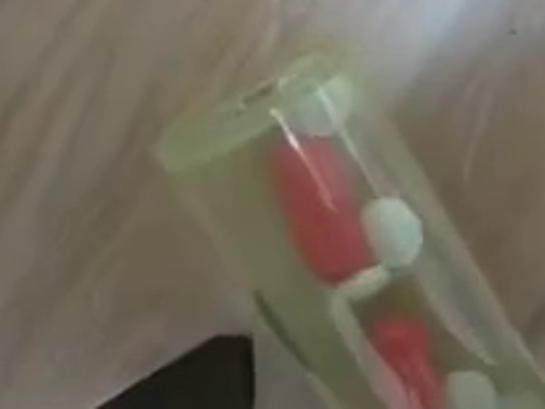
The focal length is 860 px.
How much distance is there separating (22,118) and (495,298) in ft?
0.192

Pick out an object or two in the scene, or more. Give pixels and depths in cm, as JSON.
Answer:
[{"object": "pale yellow pill bottle", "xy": [376, 349], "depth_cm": 9.5}]

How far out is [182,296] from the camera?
3.96 inches

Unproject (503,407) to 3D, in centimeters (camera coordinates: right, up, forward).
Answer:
(2.6, -2.3, 9.6)

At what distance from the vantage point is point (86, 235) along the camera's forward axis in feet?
0.318

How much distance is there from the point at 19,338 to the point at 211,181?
0.095 feet

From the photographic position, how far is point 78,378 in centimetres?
10.3

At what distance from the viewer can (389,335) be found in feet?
0.311

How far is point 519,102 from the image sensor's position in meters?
0.097

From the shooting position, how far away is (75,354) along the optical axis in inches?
4.01

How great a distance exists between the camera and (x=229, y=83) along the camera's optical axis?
9.3cm

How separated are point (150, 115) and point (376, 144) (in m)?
0.024

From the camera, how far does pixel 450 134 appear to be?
97mm

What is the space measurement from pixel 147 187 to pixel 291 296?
0.065ft

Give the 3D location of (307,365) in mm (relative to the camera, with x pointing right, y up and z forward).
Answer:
(4, -18, 97)
